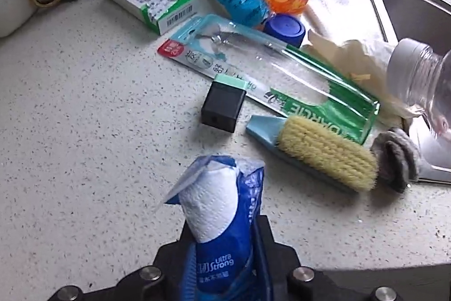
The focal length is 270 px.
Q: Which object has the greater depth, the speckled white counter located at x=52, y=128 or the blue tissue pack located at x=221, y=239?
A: the speckled white counter
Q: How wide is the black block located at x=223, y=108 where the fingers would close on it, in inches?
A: 1.2 inches
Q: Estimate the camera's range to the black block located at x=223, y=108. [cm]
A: 21.2 centimeters
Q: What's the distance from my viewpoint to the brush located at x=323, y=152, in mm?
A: 203 millimeters
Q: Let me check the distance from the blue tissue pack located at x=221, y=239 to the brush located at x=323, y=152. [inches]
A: 5.5 inches
